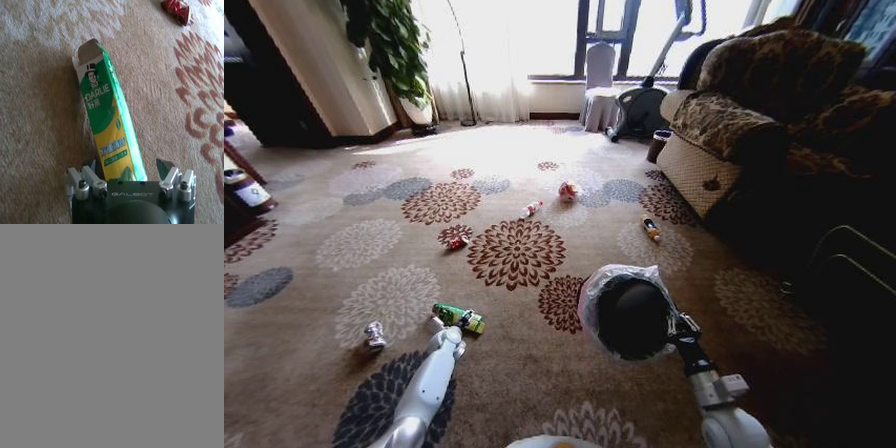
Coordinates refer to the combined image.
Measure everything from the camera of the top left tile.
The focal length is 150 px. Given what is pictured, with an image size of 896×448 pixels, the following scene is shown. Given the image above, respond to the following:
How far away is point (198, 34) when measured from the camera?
580mm

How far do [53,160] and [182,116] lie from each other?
277mm

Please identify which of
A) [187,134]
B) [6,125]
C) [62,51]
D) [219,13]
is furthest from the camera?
[219,13]

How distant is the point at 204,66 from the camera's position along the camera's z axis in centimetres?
49.4

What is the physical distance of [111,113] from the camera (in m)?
0.211

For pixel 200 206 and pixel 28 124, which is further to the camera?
pixel 200 206

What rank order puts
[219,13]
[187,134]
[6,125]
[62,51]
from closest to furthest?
[6,125], [62,51], [187,134], [219,13]

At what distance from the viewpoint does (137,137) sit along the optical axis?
0.260 m

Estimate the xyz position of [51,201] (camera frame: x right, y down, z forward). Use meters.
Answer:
(-0.068, 0.076, 0.173)

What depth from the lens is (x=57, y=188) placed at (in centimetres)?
18.1

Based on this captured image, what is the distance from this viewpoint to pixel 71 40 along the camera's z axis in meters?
0.277

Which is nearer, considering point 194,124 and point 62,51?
point 62,51

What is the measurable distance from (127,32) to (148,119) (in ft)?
0.575

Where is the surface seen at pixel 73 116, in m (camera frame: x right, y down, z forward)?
(-0.057, 0.004, 0.223)

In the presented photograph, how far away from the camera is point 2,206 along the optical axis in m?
0.156

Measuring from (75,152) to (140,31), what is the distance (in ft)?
0.982

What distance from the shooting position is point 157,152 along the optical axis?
0.869 ft

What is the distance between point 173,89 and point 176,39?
0.180m

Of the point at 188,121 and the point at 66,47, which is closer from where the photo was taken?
the point at 66,47

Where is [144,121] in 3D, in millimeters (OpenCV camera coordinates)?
(61, 13, 281)

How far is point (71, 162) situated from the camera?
0.649 feet

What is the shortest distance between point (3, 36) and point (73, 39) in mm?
102

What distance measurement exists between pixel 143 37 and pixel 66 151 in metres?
0.295
